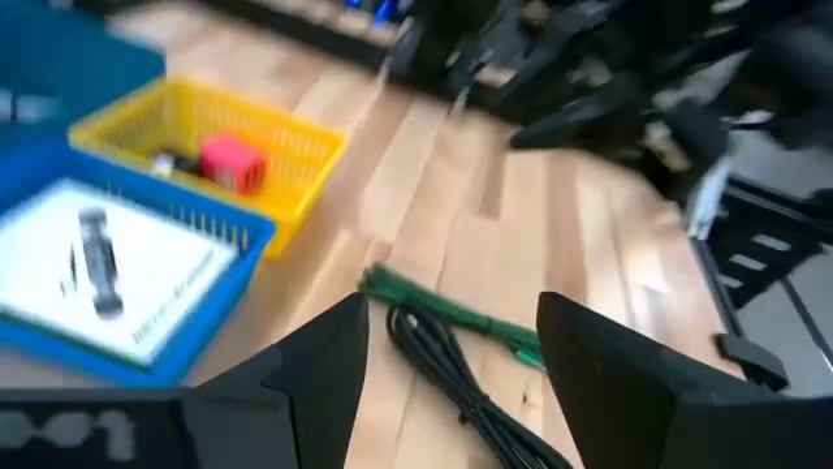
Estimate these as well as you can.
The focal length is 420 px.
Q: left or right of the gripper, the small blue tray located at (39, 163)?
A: left
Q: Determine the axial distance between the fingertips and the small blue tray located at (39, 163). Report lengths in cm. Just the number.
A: 15.0
